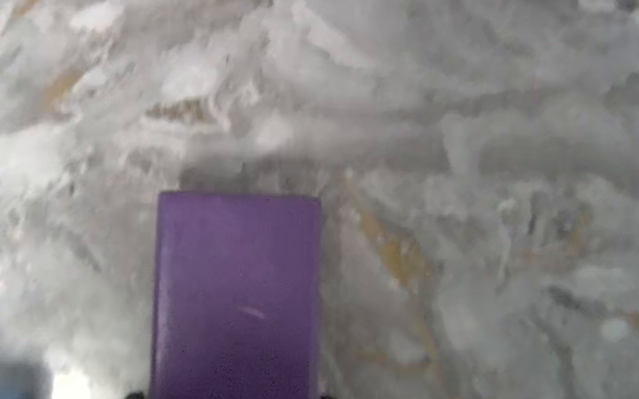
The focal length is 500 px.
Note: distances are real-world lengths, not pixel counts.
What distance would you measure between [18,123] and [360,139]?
0.239 ft

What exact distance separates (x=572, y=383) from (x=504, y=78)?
59 millimetres

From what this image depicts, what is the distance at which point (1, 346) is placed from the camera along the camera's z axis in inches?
3.75

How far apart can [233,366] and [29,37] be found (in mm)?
76

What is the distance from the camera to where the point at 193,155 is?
10.1 centimetres

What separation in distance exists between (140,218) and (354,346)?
0.050 m

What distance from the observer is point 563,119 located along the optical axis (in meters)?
0.114

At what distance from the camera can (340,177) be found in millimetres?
106

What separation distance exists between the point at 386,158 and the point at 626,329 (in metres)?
0.057

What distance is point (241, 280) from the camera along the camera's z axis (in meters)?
0.090

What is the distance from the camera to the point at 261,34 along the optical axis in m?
0.104

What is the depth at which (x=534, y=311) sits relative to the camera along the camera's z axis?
112 millimetres

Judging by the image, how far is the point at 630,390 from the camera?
0.377 feet

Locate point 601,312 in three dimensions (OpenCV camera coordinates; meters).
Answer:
(0.055, 0.020, 0.114)

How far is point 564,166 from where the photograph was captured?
0.114 m

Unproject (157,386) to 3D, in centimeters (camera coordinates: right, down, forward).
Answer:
(-2.9, 3.0, 8.8)

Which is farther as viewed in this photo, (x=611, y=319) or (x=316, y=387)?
(x=611, y=319)

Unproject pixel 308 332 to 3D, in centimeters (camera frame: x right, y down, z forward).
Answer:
(-0.3, 2.1, 9.2)
